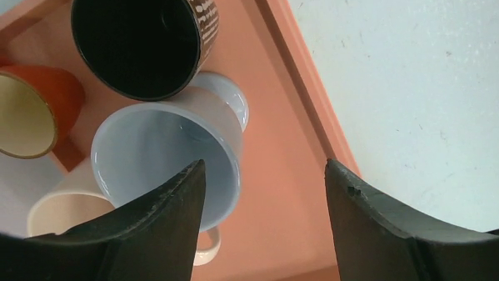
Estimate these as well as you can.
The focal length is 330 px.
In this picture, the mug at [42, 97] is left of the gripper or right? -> left
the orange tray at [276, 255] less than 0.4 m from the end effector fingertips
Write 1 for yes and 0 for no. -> 1
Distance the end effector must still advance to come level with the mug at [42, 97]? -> 6.8 cm
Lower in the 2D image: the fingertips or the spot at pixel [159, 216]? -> the spot at pixel [159, 216]
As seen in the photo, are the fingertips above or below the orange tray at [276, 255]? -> above
